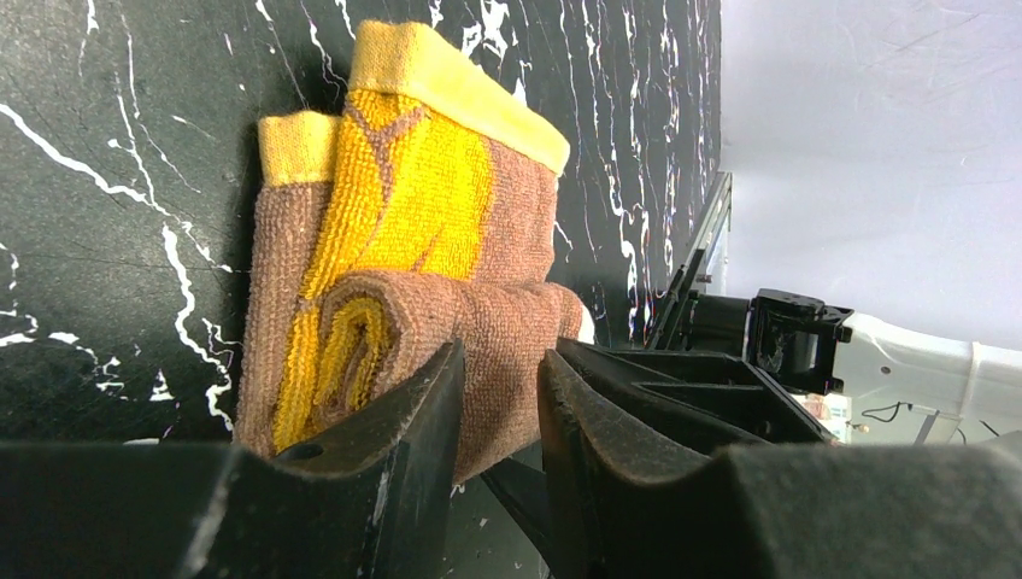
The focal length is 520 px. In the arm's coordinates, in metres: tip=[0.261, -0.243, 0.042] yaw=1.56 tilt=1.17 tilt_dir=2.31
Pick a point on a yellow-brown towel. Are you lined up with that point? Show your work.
Yellow-brown towel: pixel (395, 313)
Where the gripper would land, going straight down: (494, 360)
Offset right in the image: about -0.037 m
Offset up in the image: about 0.021 m
Image right, in the arm's axes = (cos(yaw), sin(yaw)) = (cos(1.56), sin(1.56)) = (0.011, 1.000)
Image up, in the arm's axes = (-sin(yaw), cos(yaw)) = (-1.000, 0.011)
Move = offset right * image right + offset up * image up = -0.037 * (0.011, 1.000) + 0.021 * (-1.000, 0.011) = (-0.021, -0.037) m
Goal = tip + move = (0.261, -0.243) + (-0.021, -0.037) = (0.240, -0.280) m
Distance to move = sqrt((-0.021)^2 + (-0.037)^2) = 0.043 m
Lined up (within 0.02 m)? 0.043 >= 0.02, so no
